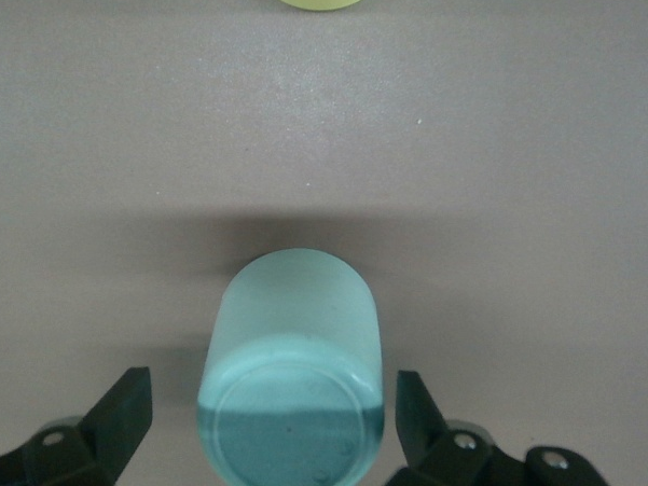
Question: Could you work out how far sideways the hand must move to line up with the pale blue-green cup @ (293,346)? (in centimetres)
Answer: Right by 0.7 cm

Question: Up or down relative to the camera picture to get the arm pointing at the pale blue-green cup @ (293,346)?
Answer: Up

Question: depth from camera for the pale blue-green cup @ (293,346)
(in centimetres)
Answer: 11.7 cm

